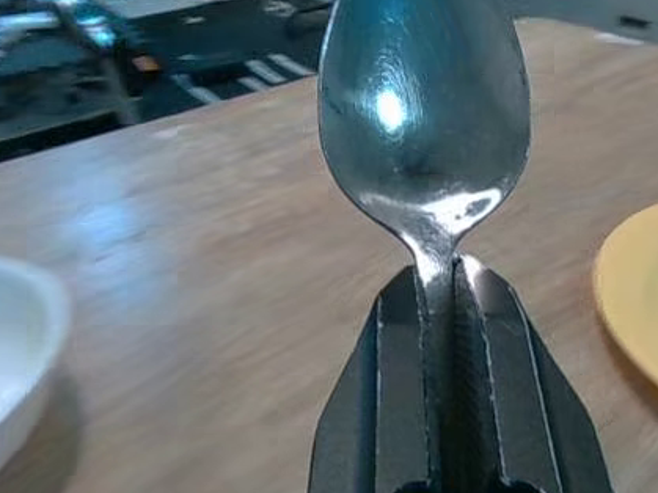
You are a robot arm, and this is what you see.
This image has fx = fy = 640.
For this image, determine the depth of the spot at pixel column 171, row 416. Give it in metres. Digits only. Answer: 0.292
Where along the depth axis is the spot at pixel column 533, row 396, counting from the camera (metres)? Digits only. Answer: 0.074
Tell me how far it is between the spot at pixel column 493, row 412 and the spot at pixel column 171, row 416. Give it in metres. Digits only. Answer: 0.242
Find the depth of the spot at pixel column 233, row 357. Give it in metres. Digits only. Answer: 0.319
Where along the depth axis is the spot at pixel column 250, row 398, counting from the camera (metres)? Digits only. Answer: 0.296
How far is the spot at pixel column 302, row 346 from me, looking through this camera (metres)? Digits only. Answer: 0.320
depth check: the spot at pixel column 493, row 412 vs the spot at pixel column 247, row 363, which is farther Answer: spot at pixel column 247, row 363
